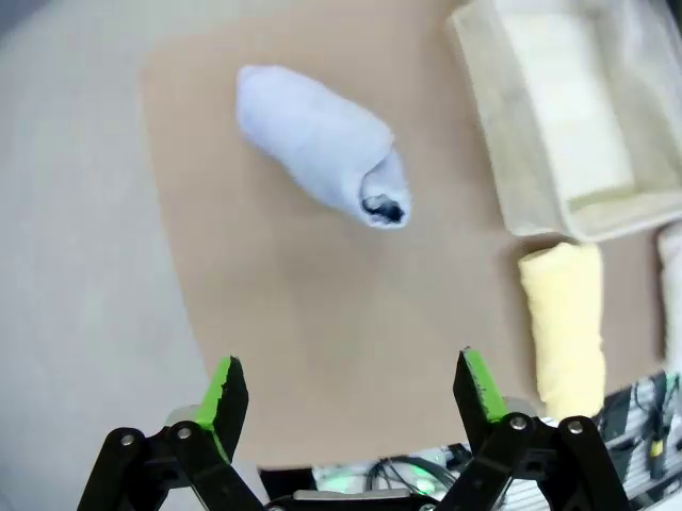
How far off is the lavender-blue cone towel near [321, 139] from whoever took this picture?
[A] 44 cm [B] 29 cm [C] 101 cm [D] 67 cm
=> B
How far off is pixel [32, 324] from whoever took this picture?
[A] 215 cm [B] 142 cm [C] 94 cm
=> B
How far off is pixel [236, 179] from whoever took this picture?
[A] 10 cm [B] 21 cm [C] 42 cm [D] 5 cm
=> C
How far off is pixel [296, 46] from whoever took this picture?
[A] 7 cm [B] 22 cm [C] 13 cm [D] 39 cm
=> D
How far off is pixel [38, 244] from whoever took this picture?
[A] 43 cm [B] 76 cm [C] 135 cm [D] 239 cm
=> C
How far off is pixel [385, 435] from whoever took this picture?
[A] 31 cm [B] 47 cm [C] 20 cm [D] 71 cm
=> B
